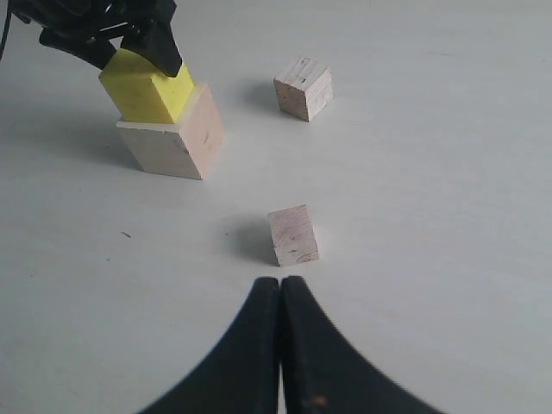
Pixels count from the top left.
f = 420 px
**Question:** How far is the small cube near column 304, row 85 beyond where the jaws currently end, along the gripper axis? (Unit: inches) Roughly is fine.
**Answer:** It's 16 in.

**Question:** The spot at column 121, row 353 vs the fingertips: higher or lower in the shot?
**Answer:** The spot at column 121, row 353 is lower in the shot.

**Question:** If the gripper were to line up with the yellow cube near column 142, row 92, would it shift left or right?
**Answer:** That's left.

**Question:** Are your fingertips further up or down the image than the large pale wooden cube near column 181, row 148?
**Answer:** In the image, the fingertips appear further down.

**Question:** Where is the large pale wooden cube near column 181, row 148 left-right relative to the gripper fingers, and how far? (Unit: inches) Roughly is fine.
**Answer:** About 4 in left, I think.

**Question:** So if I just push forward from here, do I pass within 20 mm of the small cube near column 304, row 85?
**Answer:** Nope.

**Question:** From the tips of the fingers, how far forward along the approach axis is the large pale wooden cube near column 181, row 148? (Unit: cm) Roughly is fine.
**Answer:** That'd be 35 cm.

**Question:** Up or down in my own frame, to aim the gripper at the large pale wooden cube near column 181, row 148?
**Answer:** Move down.

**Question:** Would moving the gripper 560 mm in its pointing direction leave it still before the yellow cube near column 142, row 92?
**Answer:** Nope.

